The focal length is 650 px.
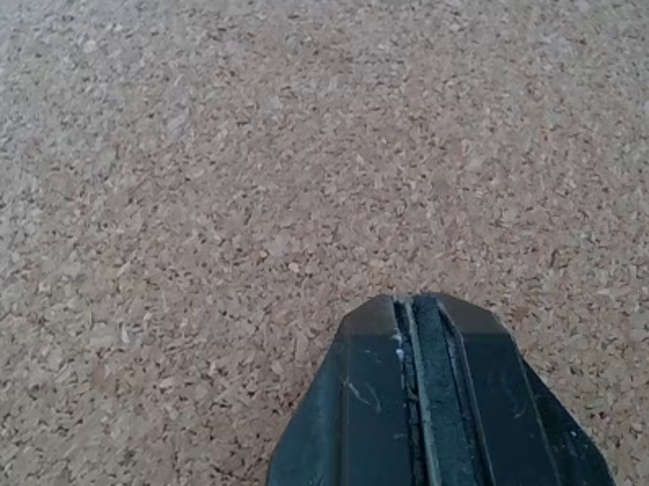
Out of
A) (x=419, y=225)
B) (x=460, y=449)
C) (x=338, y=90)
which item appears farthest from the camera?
(x=338, y=90)

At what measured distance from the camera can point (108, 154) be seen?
0.433 feet

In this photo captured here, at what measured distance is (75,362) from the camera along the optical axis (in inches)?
4.11

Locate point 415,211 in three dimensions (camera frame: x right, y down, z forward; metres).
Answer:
(0.017, -0.006, 0.122)

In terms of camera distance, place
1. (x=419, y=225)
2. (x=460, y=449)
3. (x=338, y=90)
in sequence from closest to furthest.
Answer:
(x=460, y=449)
(x=419, y=225)
(x=338, y=90)

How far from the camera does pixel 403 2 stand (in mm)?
162

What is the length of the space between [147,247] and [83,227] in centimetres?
1.3

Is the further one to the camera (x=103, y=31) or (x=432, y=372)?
(x=103, y=31)

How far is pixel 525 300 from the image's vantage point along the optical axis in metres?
0.110

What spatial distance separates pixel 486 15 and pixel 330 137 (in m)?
0.058

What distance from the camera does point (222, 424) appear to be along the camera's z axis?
0.320 feet

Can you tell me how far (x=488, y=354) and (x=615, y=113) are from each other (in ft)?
0.287

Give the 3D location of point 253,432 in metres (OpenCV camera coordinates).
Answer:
(-0.011, 0.029, 0.097)

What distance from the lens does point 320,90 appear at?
14.2 cm

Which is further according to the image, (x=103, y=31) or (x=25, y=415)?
(x=103, y=31)

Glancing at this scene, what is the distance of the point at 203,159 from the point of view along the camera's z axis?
13.1 centimetres

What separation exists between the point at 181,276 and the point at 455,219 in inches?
2.02

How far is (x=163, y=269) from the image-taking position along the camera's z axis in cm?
11.5

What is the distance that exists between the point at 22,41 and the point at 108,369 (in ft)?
0.300

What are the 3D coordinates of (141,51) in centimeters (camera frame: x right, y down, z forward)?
(-4.2, -4.4, 15.1)

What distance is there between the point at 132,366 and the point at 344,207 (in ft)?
0.156

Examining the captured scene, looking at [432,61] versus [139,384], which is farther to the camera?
[432,61]

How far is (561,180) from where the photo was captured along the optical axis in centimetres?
12.6
